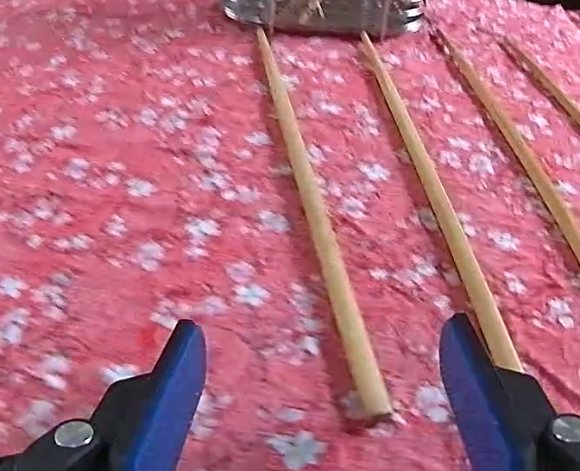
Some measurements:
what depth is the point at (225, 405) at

13.8 centimetres

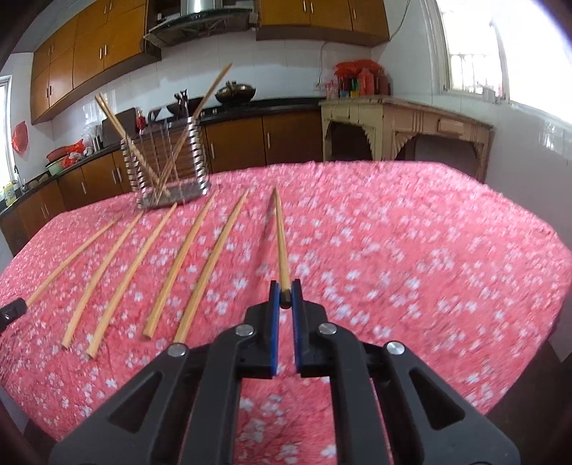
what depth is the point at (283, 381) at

10.5 centimetres

